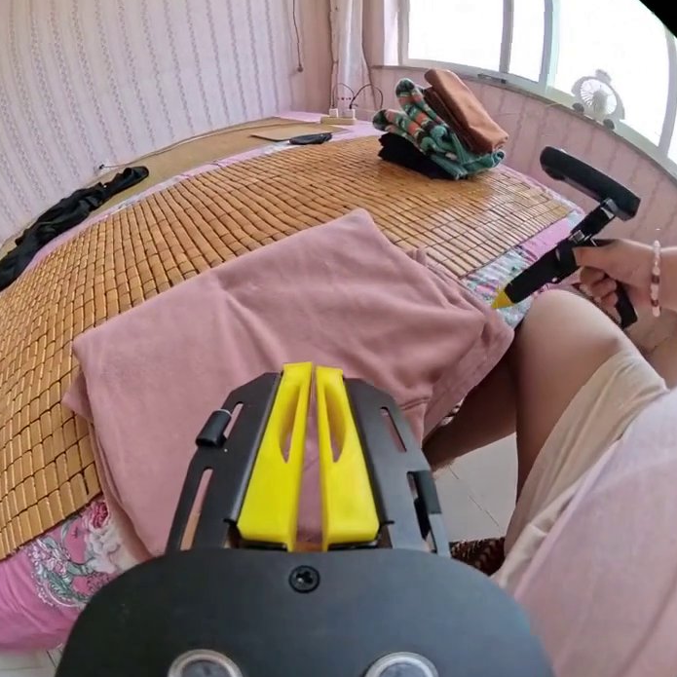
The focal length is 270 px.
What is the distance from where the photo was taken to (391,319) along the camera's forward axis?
0.250 m

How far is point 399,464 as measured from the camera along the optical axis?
75 millimetres

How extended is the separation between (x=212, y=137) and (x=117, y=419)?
1465 millimetres

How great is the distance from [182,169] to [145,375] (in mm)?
891

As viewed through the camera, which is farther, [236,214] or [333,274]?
[236,214]

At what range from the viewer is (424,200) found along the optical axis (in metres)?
0.491

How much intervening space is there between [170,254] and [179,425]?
0.329 m

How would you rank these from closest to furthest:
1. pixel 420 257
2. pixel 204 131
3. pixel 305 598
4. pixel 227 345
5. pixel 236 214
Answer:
pixel 305 598
pixel 227 345
pixel 420 257
pixel 236 214
pixel 204 131

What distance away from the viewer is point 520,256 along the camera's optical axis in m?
0.393

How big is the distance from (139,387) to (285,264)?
0.189 meters

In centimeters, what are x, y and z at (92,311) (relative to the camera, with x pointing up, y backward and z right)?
(5.1, -30.9, -37.0)

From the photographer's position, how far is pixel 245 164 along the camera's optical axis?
2.235 feet

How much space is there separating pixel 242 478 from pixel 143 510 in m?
0.159

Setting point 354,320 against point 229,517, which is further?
point 354,320

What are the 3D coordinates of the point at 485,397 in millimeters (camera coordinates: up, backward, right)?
(-89, -392, 234)

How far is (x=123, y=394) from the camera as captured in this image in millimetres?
184

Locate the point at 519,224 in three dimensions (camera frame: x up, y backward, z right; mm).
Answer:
(237, -467, 369)

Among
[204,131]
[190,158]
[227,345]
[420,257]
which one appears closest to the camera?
[227,345]

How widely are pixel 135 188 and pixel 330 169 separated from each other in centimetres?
66.0

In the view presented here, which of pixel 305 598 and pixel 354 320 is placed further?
pixel 354 320

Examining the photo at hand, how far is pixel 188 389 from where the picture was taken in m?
0.205

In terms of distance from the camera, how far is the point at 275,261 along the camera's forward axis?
0.942ft

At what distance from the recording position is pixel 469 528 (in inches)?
20.74
